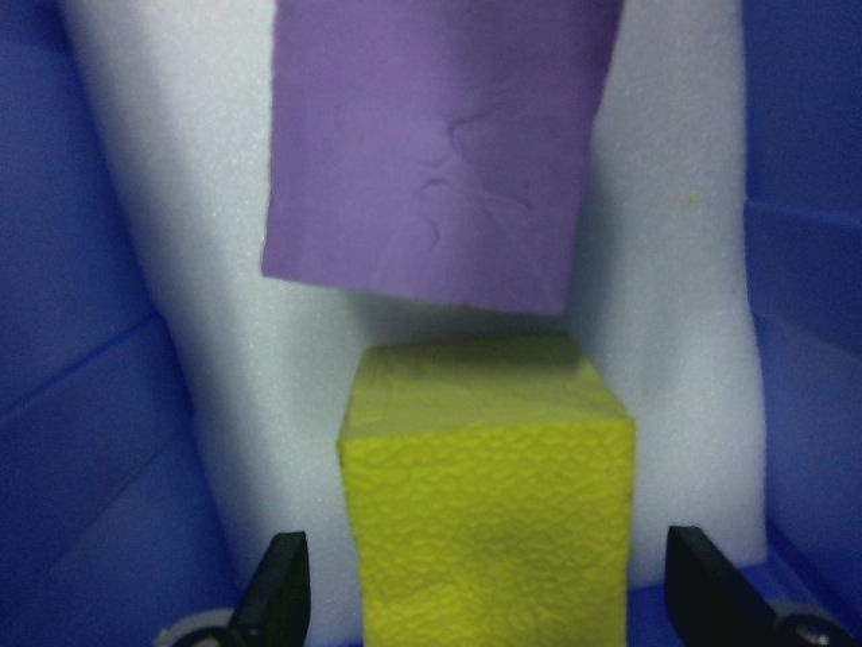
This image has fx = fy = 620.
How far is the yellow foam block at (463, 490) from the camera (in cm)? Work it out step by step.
Physical span ≈ 6.4 cm
Opposite edges: (345, 490), (632, 490)
Span in pixels = 632 - 345 = 287 px
Depth = focal length · physical span / span in pixels = 620 · 6.4 / 287 = 13.8 cm
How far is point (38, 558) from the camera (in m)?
0.130
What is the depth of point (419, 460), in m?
0.136
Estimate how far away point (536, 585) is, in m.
0.146
